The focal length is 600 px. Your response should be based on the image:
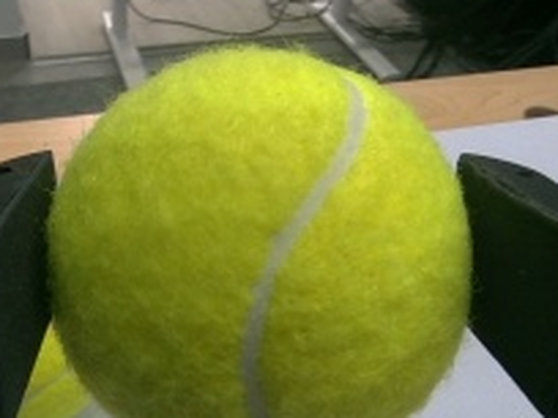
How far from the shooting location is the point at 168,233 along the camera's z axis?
0.263ft

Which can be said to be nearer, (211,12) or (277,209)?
(277,209)

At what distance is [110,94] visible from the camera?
5.500 feet

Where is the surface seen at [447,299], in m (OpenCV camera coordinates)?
(0.025, 0.014, 0.091)

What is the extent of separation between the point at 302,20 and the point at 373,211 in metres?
2.231

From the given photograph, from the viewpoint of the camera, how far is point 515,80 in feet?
2.034

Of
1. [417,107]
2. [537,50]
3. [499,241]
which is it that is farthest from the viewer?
[537,50]

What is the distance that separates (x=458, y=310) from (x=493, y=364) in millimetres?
248

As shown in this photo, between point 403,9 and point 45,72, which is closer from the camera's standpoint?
point 45,72

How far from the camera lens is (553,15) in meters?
1.713

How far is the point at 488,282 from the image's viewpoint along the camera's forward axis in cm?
10.2

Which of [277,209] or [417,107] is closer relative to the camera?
[277,209]

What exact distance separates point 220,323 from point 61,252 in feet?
0.100

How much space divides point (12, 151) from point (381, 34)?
1947 millimetres

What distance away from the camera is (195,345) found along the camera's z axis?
0.080m

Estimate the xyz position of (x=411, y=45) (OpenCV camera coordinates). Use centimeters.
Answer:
(46.1, -57.7, 219.9)

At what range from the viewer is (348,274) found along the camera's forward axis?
0.264 feet

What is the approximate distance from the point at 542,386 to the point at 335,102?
2.02 inches

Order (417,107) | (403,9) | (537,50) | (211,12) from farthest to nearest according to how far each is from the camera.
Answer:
(403,9)
(211,12)
(537,50)
(417,107)

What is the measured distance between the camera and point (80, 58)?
179.0 centimetres

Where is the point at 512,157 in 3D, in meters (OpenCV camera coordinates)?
(0.176, -0.039, 0.475)

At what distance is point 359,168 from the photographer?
83 millimetres

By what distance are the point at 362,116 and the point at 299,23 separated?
220.2 centimetres
